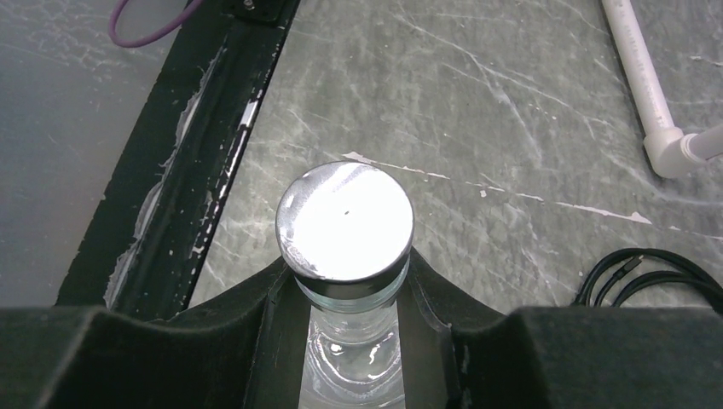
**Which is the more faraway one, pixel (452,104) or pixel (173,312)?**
Pixel (452,104).

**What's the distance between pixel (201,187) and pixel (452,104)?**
28.5 cm.

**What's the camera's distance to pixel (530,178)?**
39.2 cm.

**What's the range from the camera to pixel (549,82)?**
42.9 cm.

